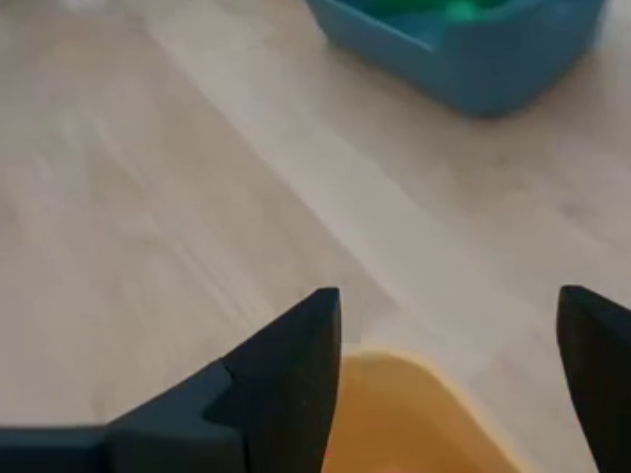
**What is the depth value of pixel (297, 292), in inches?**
11.4 inches

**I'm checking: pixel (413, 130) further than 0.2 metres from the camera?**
yes

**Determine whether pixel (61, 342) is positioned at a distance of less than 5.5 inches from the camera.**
no

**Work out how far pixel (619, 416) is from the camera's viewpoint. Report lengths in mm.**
78 millimetres

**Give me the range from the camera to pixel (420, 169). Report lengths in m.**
0.315 metres

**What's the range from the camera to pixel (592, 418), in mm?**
86 millimetres

